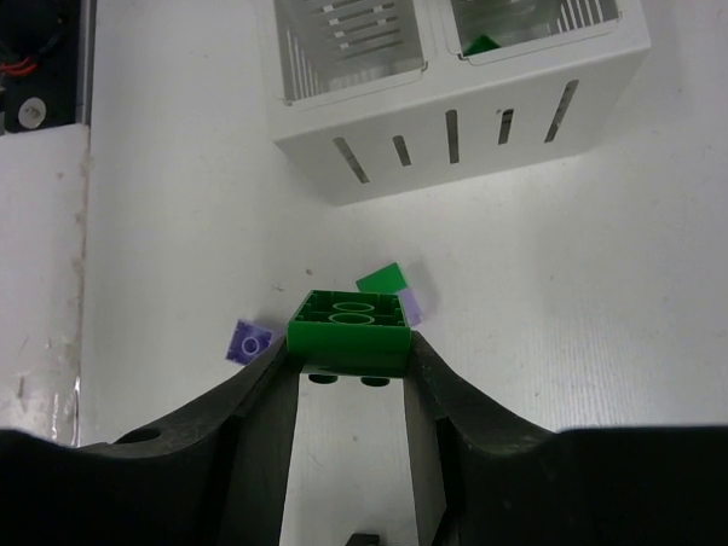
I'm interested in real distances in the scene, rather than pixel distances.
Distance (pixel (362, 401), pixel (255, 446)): 26.8 centimeters
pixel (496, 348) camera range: 33.4 centimeters
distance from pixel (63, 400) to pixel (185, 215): 18.8 centimeters
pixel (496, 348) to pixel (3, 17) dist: 48.5 centimeters
